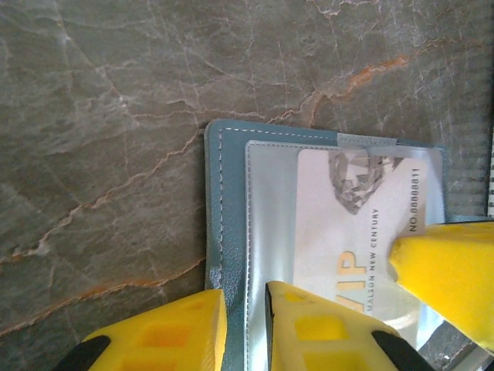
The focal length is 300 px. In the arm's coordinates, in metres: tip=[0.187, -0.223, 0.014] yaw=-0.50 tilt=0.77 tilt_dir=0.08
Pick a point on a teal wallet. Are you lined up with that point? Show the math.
Teal wallet: pixel (224, 232)
Where the gripper would land if lowered vertically: (245, 298)
Gap right in the picture ~ -0.006 m
Gap up in the picture ~ 0.022 m
Picture right, in the arm's axes = (cos(yaw), sin(yaw)) = (cos(-0.50), sin(-0.50)) = (0.878, -0.479)
Picture up, in the arm's axes = (-sin(yaw), cos(yaw)) = (0.479, 0.878)
Move = gap right * picture right + gap up * picture up = -0.006 * (0.878, -0.479) + 0.022 * (0.479, 0.878) = (0.005, 0.022) m
New position = tip + move = (0.187, -0.223) + (0.005, 0.022) = (0.192, -0.201) m
Distance to move = sqrt(0.005**2 + 0.022**2) = 0.023 m
Lined up (within 0.02 m)? 0.023 >= 0.02, so no
